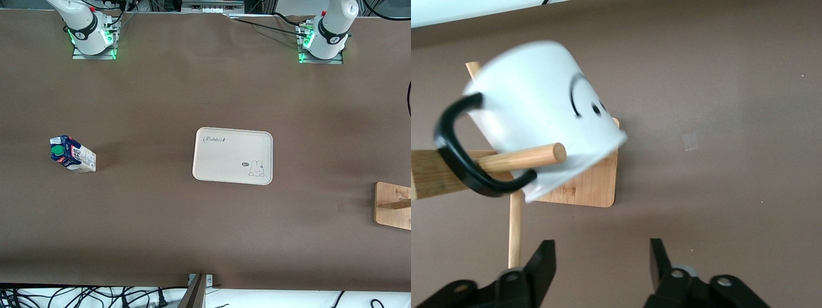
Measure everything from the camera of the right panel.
How far is the fingertip position from the cup near x=539, y=103? No need to be exact. -> 10 cm
